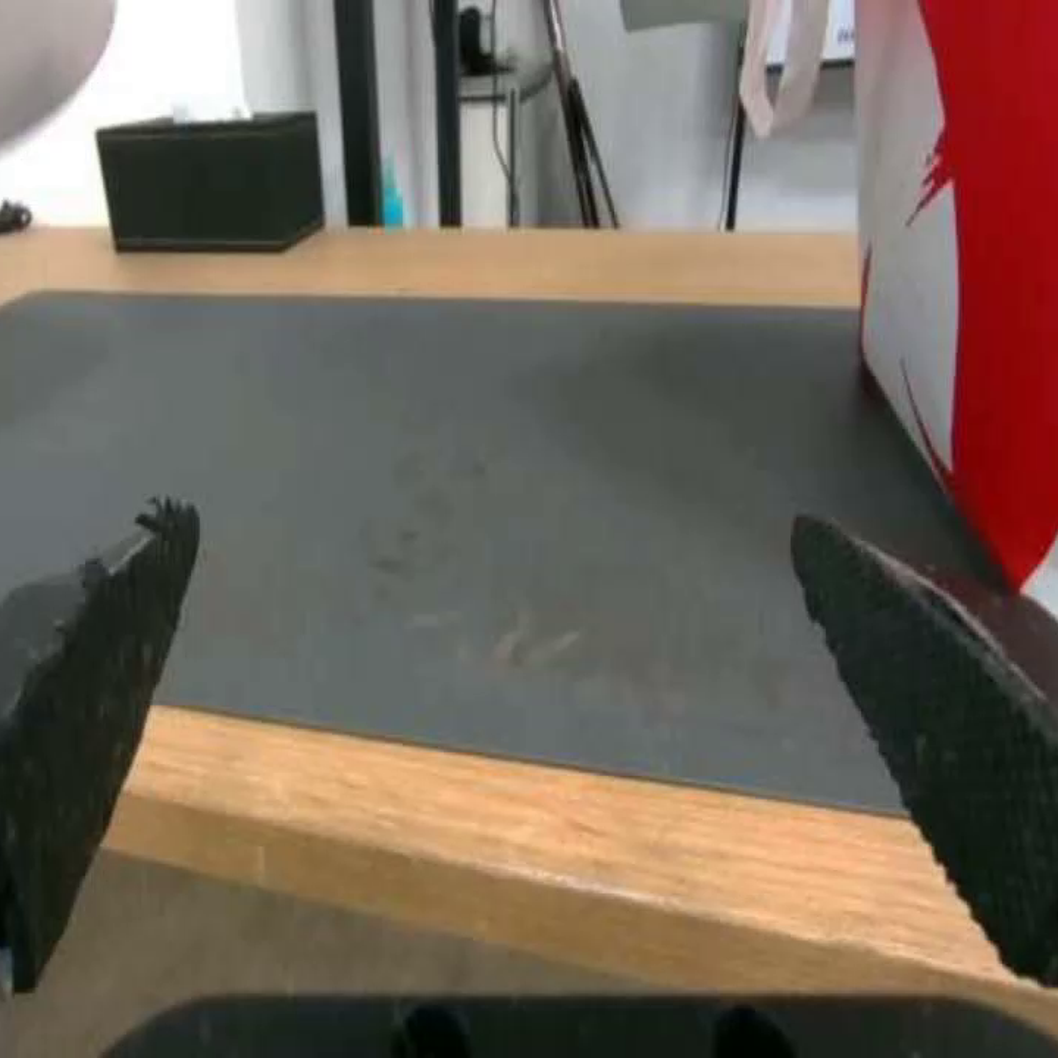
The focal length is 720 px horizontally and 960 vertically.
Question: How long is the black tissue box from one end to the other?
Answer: about 8.9 inches

